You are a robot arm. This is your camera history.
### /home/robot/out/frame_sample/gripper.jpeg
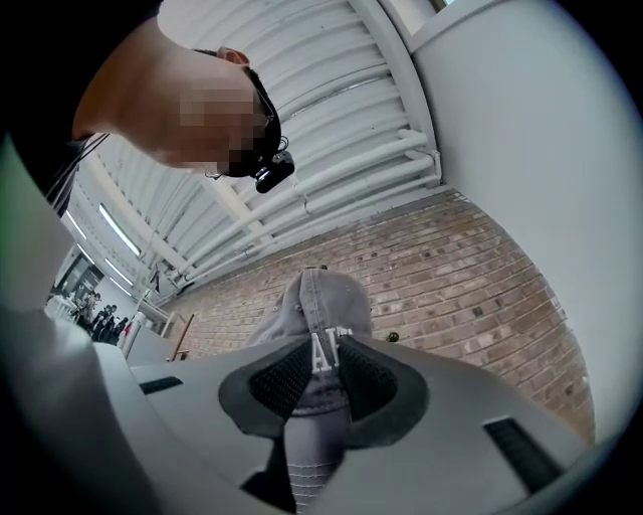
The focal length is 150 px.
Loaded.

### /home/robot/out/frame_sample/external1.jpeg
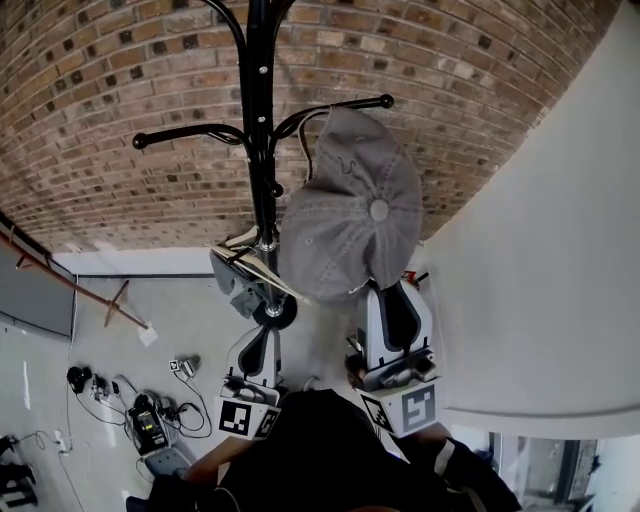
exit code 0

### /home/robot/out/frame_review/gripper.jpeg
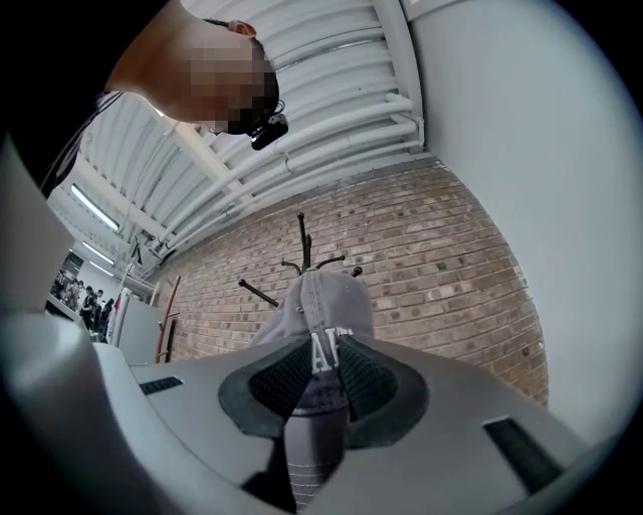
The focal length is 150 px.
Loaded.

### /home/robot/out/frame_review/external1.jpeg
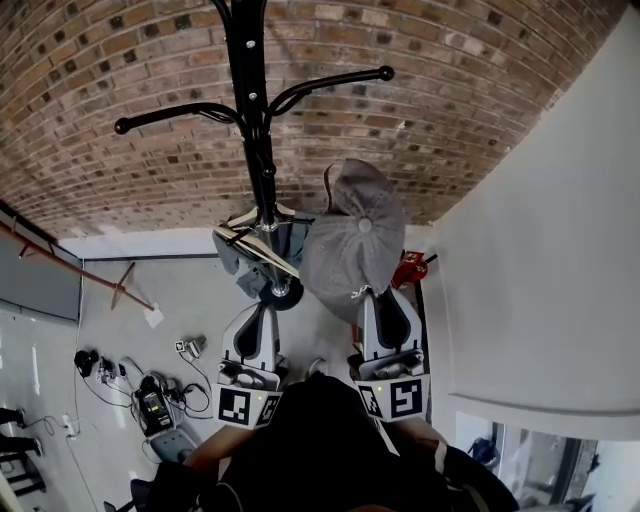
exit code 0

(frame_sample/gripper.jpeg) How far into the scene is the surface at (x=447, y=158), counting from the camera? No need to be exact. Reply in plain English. 0.9 m from the camera.
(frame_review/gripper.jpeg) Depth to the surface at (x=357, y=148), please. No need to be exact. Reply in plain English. Looks like 1.0 m.
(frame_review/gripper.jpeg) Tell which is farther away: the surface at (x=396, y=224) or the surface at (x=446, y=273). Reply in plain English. The surface at (x=396, y=224) is more distant.
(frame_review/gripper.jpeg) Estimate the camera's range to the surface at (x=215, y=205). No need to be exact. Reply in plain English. Somewhere near 1.3 m.
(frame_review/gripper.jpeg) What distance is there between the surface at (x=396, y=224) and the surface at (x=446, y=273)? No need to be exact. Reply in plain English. I get 0.4 m.
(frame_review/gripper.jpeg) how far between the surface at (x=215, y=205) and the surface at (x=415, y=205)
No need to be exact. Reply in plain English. My estimate is 1.8 m.
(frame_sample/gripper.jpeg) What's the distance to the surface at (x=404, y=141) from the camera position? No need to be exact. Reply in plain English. Its depth is about 0.8 m.
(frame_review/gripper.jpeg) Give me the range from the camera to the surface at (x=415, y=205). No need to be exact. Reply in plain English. Approximately 0.8 m.
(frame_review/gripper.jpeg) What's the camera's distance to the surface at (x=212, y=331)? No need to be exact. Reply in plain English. Roughly 0.9 m from the viewpoint.
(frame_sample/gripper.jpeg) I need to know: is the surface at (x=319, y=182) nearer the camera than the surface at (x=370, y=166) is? Yes.
